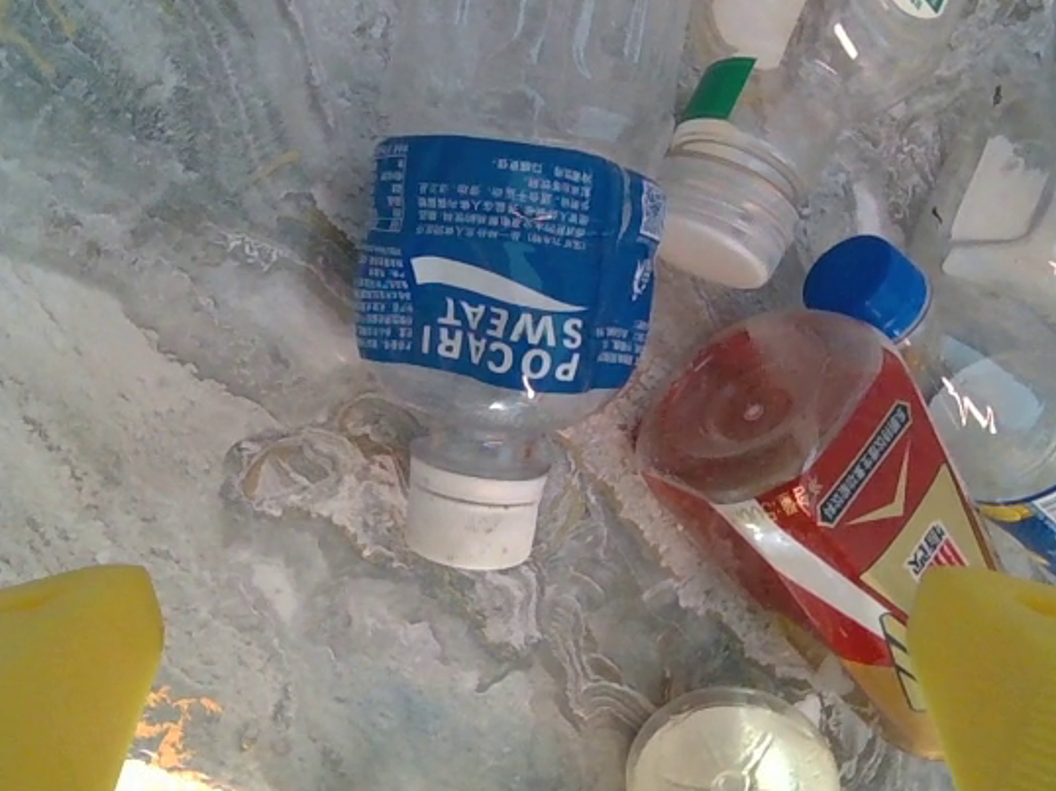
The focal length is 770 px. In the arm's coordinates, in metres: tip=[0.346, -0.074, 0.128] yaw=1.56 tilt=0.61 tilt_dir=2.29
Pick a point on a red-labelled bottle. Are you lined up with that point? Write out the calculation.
Red-labelled bottle: at (827, 477)
Going straight down, the gripper lands at: (324, 441)
Offset right in the picture ≈ 0.102 m
Offset up in the picture ≈ -0.007 m
Picture right, in the arm's axes = (cos(yaw), sin(yaw)) = (cos(1.56), sin(1.56)) = (0.011, 1.000)
Picture up, in the arm's axes = (-sin(yaw), cos(yaw)) = (-1.000, 0.011)
Move = offset right × picture right + offset up × picture up = 0.102 × (0.011, 1.000) + (-0.007) × (-1.000, 0.011) = (0.008, 0.102) m
Goal = tip + move = (0.346, -0.074) + (0.008, 0.102) = (0.354, 0.028) m
Distance to move = √(0.008² + 0.102²) = 0.102 m
Lined up (within 0.02 m)? 0.102 ≥ 0.02, so no
